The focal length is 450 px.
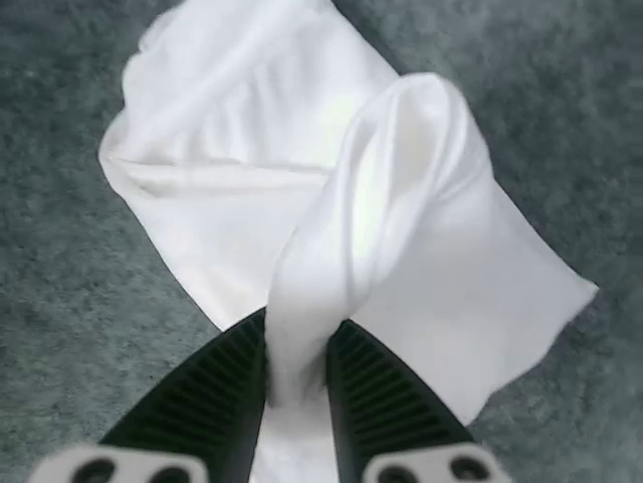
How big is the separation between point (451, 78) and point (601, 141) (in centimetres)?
6.5

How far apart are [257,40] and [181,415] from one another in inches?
4.82

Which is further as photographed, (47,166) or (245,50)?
(47,166)

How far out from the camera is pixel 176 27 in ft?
0.507

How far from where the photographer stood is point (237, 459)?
0.083 meters

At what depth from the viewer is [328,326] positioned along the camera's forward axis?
129 millimetres

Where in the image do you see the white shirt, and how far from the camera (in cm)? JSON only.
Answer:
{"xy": [262, 171], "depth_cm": 16.2}

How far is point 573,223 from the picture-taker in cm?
19.0

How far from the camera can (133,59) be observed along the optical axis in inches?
6.11

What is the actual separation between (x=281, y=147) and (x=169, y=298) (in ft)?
0.290

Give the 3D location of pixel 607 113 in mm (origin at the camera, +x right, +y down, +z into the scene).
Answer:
(106, -49, 174)

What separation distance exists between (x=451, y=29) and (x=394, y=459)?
0.479 feet

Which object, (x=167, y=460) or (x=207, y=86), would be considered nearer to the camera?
(x=167, y=460)

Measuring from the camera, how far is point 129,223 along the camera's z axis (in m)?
0.186

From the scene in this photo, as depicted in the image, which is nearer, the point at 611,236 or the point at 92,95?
the point at 92,95

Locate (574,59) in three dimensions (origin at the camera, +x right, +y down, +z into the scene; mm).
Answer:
(90, -67, 168)

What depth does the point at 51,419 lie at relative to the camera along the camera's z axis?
0.725 ft

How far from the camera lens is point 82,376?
0.700 ft
